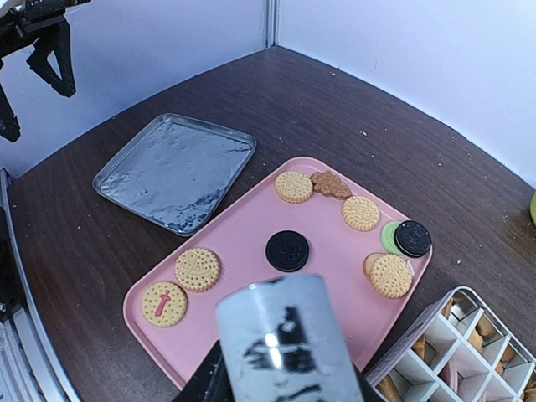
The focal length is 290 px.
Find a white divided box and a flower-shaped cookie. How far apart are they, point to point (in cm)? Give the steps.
White divided box: at (453, 373), depth: about 18.1 cm
Flower-shaped cookie: at (328, 184), depth: about 35.4 cm
Difference across the image: about 19.2 cm
Depth difference = 35.4 - 18.1 = 17.3 cm
Straight-line distance = sqrt(difference across the image^2 + depth difference^2) = sqrt(19.2^2 + 17.3^2) = 25.8 cm
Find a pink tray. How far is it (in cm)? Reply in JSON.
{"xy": [237, 234], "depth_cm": 31.5}
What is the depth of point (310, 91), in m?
0.523
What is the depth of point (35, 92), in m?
0.355
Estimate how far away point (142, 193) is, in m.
0.349
